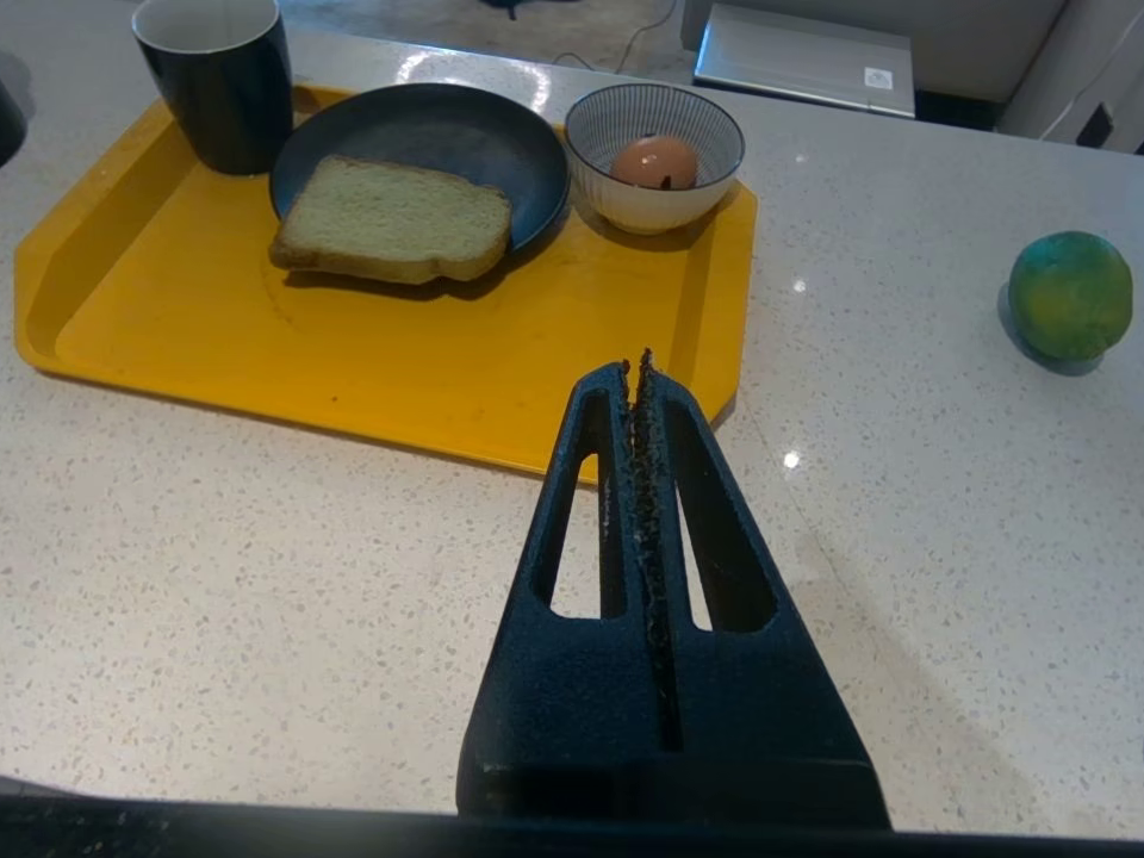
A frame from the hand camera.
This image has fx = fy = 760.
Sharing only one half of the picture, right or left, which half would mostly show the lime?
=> right
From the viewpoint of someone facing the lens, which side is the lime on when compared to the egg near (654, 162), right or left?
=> left
